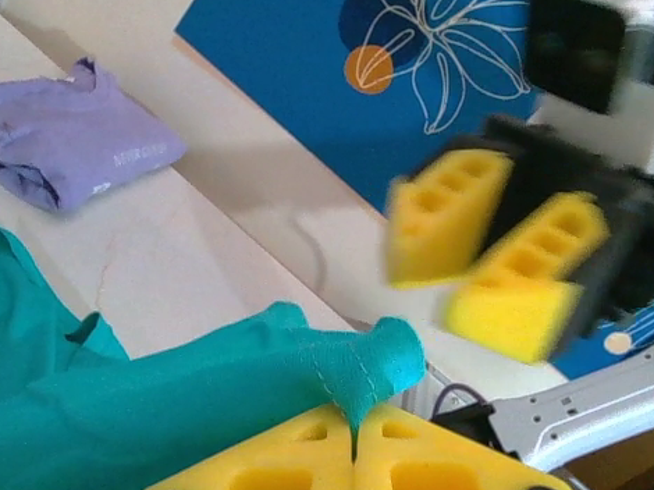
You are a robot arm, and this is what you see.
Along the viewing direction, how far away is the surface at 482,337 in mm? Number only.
167
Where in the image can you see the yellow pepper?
not in frame
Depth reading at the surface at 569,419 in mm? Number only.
438
